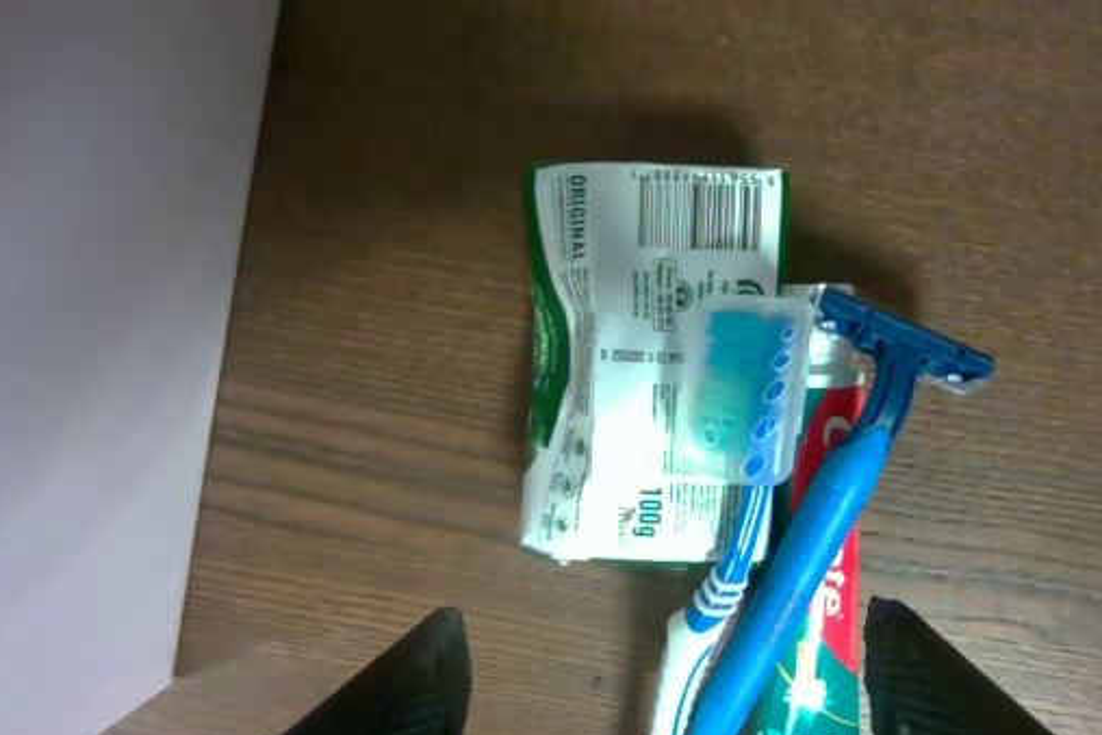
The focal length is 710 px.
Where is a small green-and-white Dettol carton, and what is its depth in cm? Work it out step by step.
Position in the image: (656, 237)
Edges: (652, 559), (657, 164)
Apparent size = sqrt((657 - 652)^2 + (559 - 164)^2) = 395 px
Real size: about 8.4 cm
Distance = focal length * real size / apparent size = 710 * 8.4 / 395 = 15.1 cm
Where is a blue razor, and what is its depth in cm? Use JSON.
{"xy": [916, 354], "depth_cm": 14.7}
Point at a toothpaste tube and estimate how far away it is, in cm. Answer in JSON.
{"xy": [810, 703], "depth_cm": 16.7}
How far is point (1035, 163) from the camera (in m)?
0.171
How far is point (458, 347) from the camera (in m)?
0.181
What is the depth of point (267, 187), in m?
0.180
